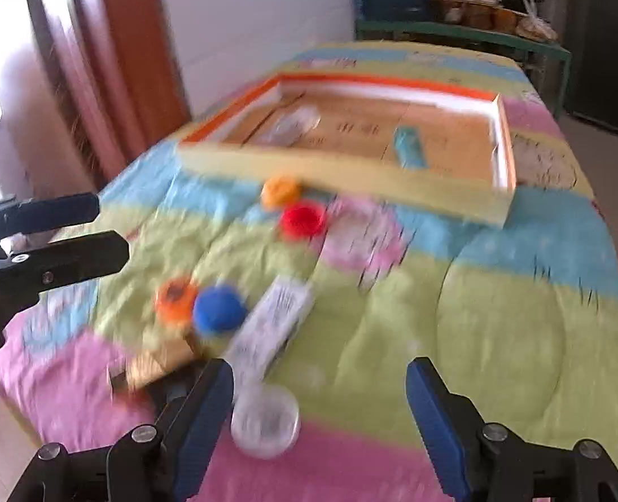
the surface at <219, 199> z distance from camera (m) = 0.29
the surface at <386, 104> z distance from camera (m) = 0.40
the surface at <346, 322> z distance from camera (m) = 0.19
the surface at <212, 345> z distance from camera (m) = 0.19
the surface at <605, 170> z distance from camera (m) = 1.18
